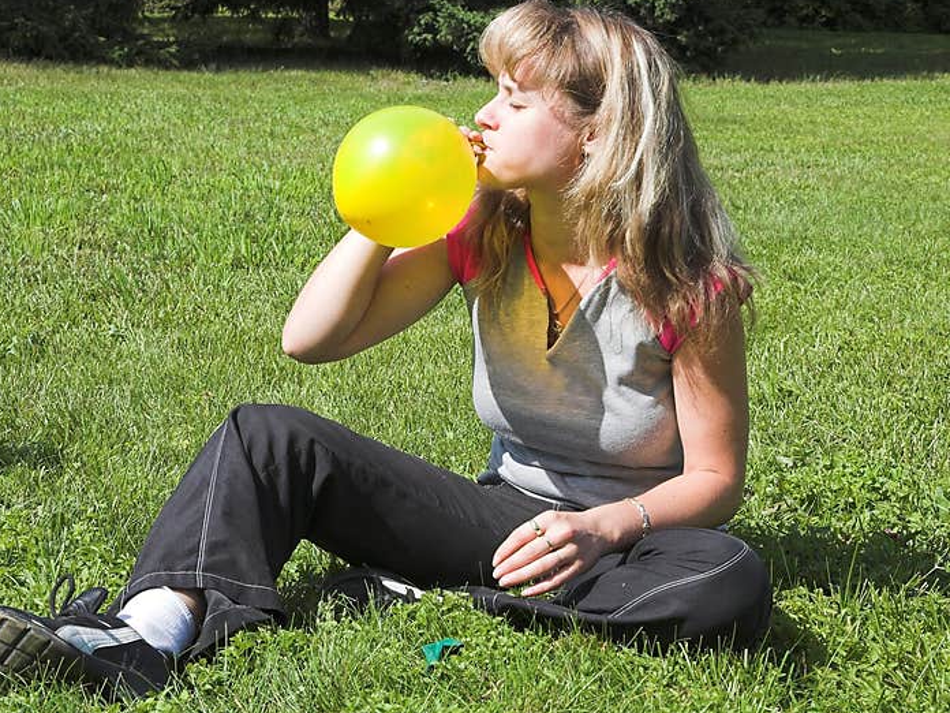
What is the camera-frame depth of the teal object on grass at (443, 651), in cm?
327.0
